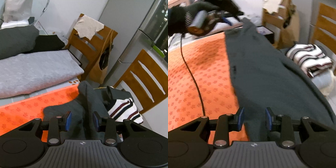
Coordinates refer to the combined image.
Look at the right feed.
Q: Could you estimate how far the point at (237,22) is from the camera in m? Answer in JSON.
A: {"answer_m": 0.522}
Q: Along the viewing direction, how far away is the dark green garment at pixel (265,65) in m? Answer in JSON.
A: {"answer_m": 0.295}
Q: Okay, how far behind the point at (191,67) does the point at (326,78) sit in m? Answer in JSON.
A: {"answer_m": 0.224}
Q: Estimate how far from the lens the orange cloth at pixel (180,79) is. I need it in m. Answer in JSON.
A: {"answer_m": 0.311}
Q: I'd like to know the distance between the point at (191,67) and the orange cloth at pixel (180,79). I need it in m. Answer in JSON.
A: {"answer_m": 0.057}
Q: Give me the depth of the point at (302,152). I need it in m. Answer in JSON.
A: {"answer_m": 0.045}
